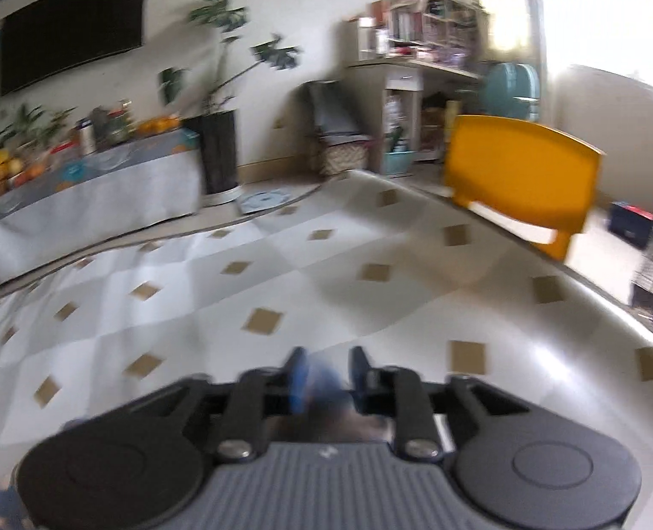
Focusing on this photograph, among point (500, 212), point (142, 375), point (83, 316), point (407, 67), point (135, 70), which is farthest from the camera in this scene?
point (407, 67)

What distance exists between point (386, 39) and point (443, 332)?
209.4 cm

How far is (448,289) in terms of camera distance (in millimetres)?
413

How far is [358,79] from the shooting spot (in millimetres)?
1739

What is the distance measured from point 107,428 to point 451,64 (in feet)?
7.928

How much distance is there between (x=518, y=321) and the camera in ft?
1.124

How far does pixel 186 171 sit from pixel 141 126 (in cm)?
35.5

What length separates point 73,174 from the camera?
105.0 centimetres

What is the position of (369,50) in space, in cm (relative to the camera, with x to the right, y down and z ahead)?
(27.8, -140.7, 171.2)

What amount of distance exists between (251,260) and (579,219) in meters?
0.584

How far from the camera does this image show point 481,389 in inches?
3.06

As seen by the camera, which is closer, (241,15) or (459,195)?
(459,195)

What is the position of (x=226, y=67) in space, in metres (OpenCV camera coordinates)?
(-0.554, -1.109, 1.460)

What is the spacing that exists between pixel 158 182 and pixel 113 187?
224mm

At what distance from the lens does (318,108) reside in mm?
1671

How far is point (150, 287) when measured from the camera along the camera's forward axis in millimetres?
507

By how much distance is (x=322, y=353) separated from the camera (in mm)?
338

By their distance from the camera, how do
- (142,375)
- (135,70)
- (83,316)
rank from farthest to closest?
(135,70), (83,316), (142,375)

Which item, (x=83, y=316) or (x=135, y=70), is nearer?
(x=83, y=316)

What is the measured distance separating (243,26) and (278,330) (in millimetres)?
1804

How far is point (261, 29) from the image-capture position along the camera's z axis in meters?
1.437

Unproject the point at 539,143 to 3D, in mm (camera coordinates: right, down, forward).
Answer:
(369, -216, 431)

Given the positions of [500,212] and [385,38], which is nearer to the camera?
[500,212]
